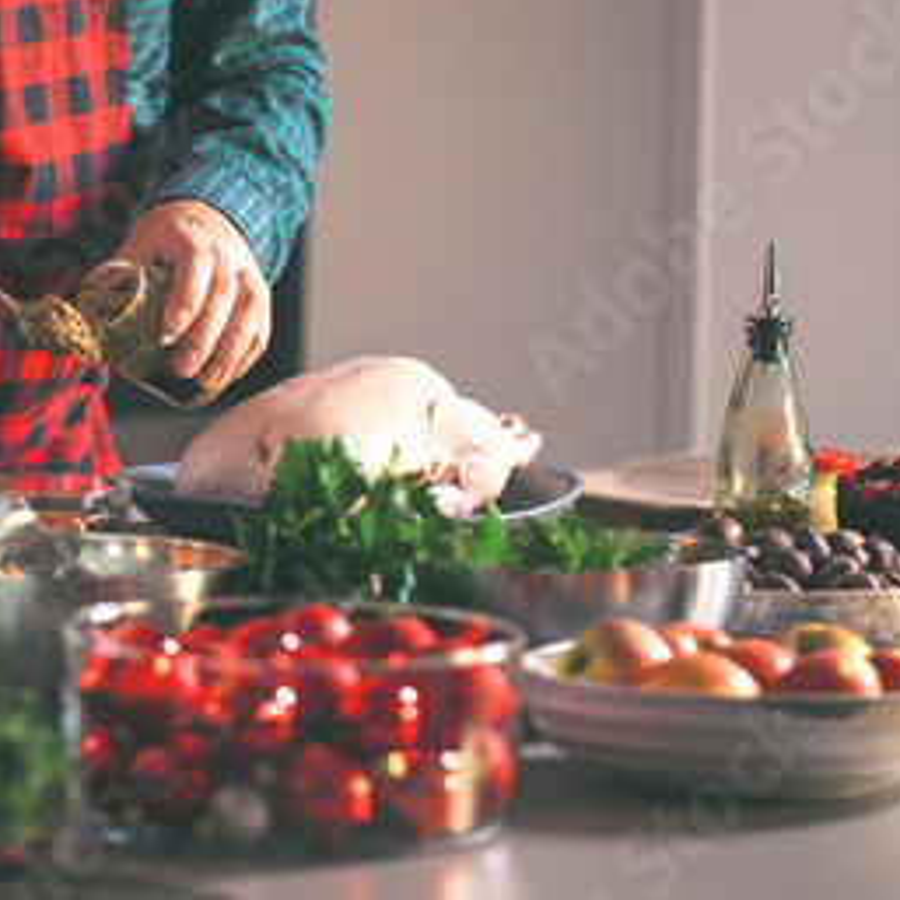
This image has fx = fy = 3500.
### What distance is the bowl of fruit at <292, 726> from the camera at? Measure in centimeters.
168.8 centimeters

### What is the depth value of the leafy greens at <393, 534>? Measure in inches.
78.9 inches

